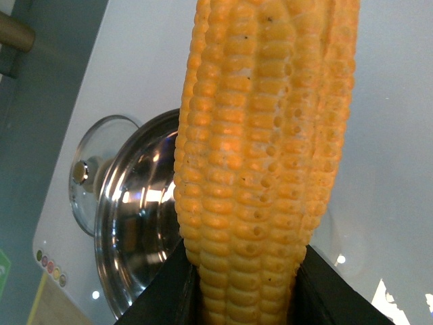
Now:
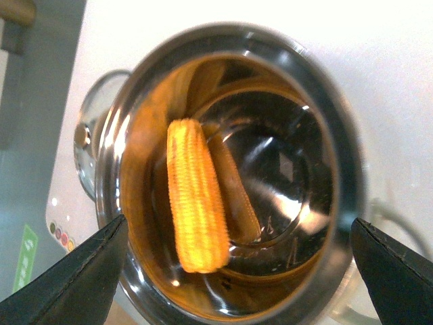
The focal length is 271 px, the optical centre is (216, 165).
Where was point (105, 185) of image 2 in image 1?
[104, 225]
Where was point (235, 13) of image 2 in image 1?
hidden
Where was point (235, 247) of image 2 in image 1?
hidden
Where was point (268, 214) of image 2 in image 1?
hidden
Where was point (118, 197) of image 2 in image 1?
[114, 235]
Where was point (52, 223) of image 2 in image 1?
[39, 251]
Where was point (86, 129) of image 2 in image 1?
[85, 167]
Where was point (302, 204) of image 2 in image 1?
hidden
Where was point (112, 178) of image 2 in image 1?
[110, 219]
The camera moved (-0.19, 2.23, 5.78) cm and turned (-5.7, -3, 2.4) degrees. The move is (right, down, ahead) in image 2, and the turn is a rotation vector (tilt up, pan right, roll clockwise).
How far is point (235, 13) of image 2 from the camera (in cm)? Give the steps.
Match in image 1: hidden, so can't triangulate
Estimated depth ≈ 33.5 cm
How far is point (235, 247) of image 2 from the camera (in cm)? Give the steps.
Match in image 1: hidden, so can't triangulate
Estimated depth ≈ 29.8 cm
